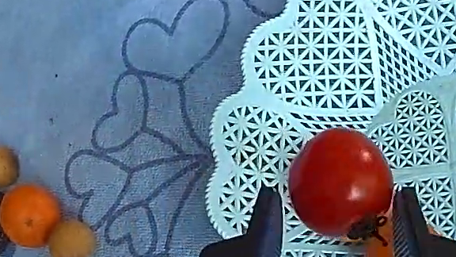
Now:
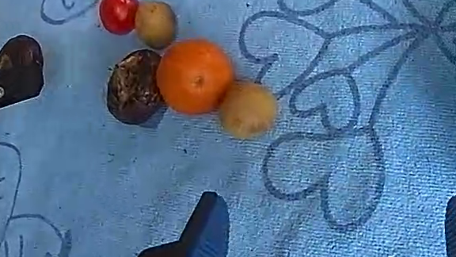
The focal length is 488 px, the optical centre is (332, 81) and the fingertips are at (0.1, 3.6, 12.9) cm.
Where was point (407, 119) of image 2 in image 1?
[194, 243]
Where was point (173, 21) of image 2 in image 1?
[15, 163]
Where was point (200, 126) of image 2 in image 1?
out of view
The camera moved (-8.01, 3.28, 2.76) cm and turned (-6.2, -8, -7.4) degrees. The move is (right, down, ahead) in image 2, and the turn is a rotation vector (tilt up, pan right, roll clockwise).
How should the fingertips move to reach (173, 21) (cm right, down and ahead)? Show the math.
Same point in image 1: (15, 163)
Lens distortion: too large to triangulate
Depth by eye ≈ 26.6 cm
Right of the camera ≈ -9.0 cm
Down from the camera ≈ -3.4 cm
From the fingertips = (right, down, depth) - fingertips = (-9.0, -3.4, 26.6) - (0.1, 3.6, 12.9) = (-9.1, -7.0, 13.7) cm
Between the fingers? no
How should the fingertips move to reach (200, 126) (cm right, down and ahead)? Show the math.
Same point in image 1: out of view, so can't triangulate
Depth by eye ≈ 24.7 cm
Right of the camera ≈ -6.9 cm
Down from the camera ≈ 2.3 cm
From the fingertips = (right, down, depth) - fingertips = (-6.9, 2.3, 24.7) - (0.1, 3.6, 12.9) = (-7.0, -1.3, 11.8) cm
Between the fingers? no
